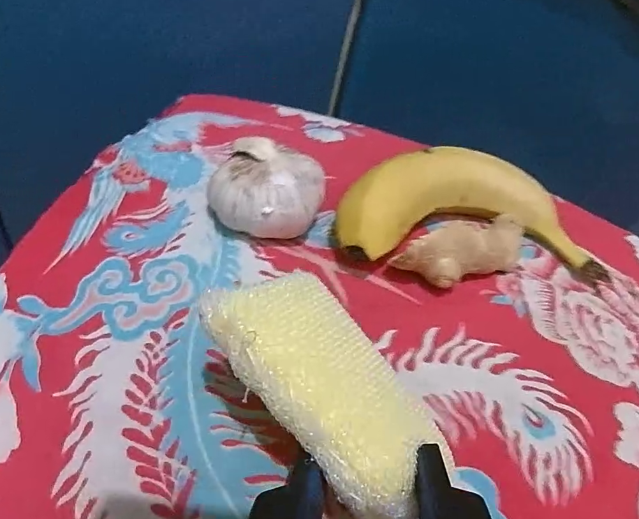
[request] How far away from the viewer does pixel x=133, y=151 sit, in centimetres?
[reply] approximately 25.1 centimetres
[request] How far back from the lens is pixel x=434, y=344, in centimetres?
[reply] approximately 17.2 centimetres
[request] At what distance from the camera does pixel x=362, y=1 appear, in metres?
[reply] approximately 0.364 metres
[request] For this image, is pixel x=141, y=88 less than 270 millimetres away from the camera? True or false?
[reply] false
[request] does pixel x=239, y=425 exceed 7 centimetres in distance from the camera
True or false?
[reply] true
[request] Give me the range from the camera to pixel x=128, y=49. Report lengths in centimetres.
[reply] approximately 33.3 centimetres
